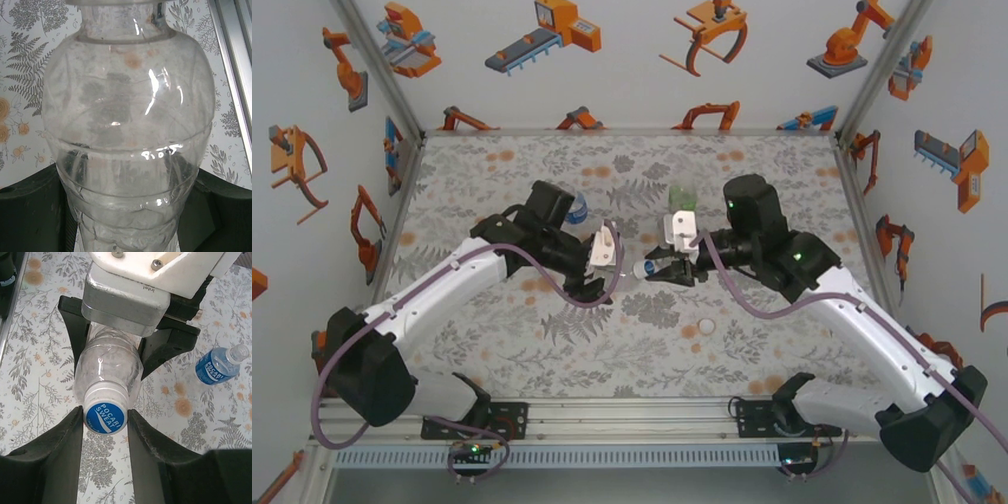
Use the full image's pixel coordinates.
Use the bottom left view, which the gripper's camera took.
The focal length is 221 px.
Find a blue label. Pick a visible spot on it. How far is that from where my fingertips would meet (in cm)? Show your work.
Where the fingertips would meet: at (105, 413), depth ≈ 14.9 cm
Blue label: at (215, 366), depth ≈ 38.4 cm
Ahead = object depth - fingertip depth = 38.4 - 14.9 = 23.5 cm
Right of the fingertips ≈ 19.0 cm
Down from the fingertips ≈ -5.2 cm
Distance = sqrt(ahead^2 + right^2 + down^2) = sqrt(23.5^2 + 19.0^2 + (-5.2)^2) = 30.7 cm
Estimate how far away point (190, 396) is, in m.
0.491
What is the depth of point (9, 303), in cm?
44.7
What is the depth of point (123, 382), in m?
0.166
